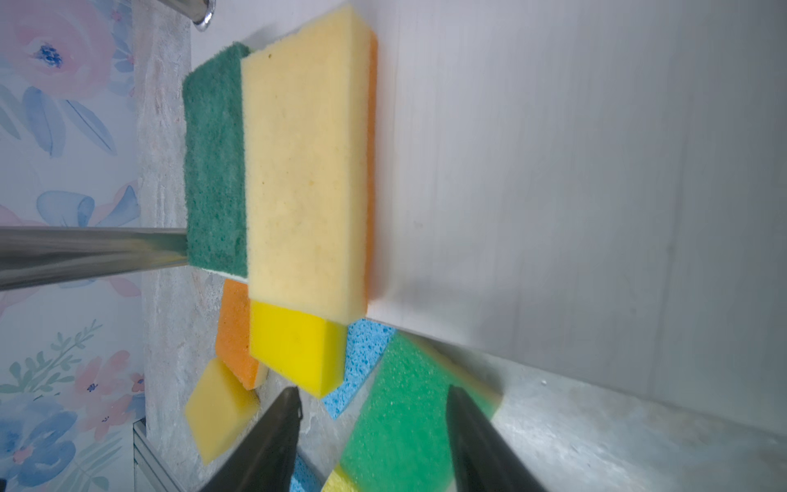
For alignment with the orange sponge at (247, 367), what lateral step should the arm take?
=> It comes to 120 millimeters left.
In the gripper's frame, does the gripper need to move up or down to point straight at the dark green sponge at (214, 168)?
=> In the tool frame, the vertical direction toward the dark green sponge at (214, 168) is up.
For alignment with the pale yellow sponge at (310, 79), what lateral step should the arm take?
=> It comes to 24 millimeters left.
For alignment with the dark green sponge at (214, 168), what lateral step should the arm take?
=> It comes to 90 millimeters left.
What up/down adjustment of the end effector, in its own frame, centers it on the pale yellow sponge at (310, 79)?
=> The TCP, moving up or down in the end effector's frame to center on the pale yellow sponge at (310, 79), needs to go 94 millimeters up.
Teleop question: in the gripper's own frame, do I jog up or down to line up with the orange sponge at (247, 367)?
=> In the tool frame, the vertical direction toward the orange sponge at (247, 367) is down.
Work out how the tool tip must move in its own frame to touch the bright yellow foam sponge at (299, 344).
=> The gripper should go 50 millimeters left, 59 millimeters down and 85 millimeters forward.
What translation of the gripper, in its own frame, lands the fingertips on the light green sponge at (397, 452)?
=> Using the gripper's own axes, the move from the fingertips to the light green sponge at (397, 452) is 18 millimeters right, 105 millimeters down and 42 millimeters forward.
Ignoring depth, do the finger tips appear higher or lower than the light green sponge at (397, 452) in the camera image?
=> The finger tips are higher in the camera image.
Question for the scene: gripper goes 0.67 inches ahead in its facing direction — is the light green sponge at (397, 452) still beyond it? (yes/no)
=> Yes.
